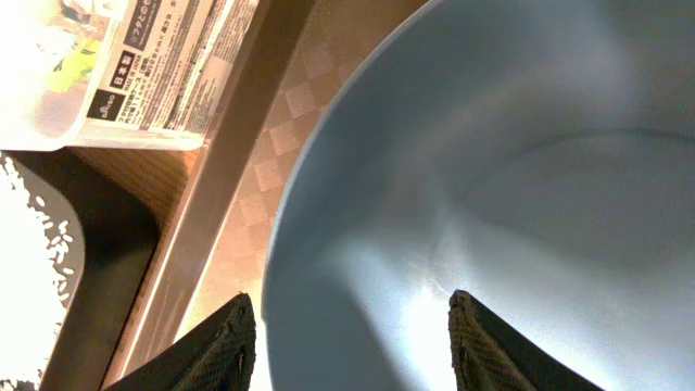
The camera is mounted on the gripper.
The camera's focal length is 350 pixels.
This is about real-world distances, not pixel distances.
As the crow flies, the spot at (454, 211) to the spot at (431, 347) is 5.1 cm.
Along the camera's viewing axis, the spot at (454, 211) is 12.6 cm out.
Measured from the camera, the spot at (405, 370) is 12.6 cm away.
